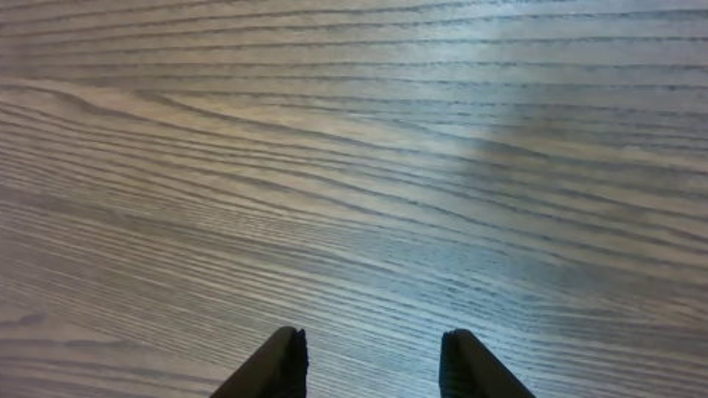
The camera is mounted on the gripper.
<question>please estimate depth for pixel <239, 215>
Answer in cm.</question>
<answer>25.9 cm</answer>
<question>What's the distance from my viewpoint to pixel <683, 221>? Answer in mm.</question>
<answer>186 mm</answer>
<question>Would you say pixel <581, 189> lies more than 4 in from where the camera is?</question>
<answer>yep</answer>
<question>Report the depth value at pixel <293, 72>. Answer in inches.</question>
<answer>8.8 in</answer>
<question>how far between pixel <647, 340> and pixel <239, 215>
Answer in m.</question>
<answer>0.205 m</answer>
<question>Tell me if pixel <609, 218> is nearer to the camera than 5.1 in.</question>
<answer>nope</answer>
